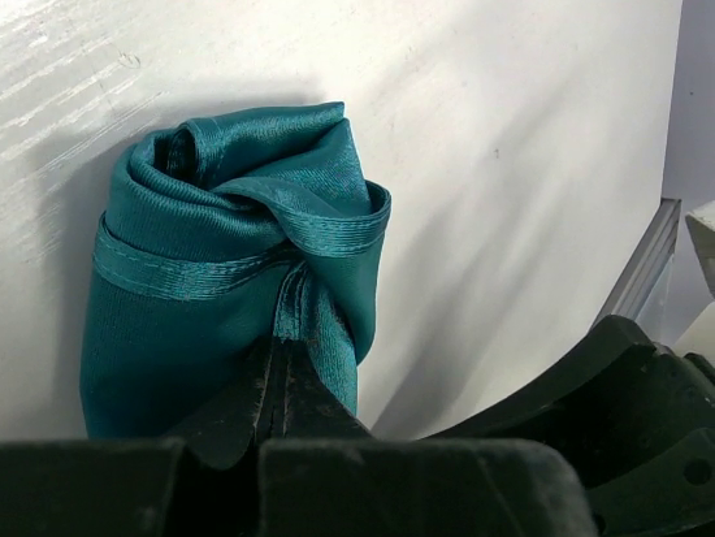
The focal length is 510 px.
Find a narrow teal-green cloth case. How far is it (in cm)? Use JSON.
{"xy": [242, 224], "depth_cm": 10.6}
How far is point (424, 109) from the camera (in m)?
0.183
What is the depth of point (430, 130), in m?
0.190
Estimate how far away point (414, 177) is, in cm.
18.9
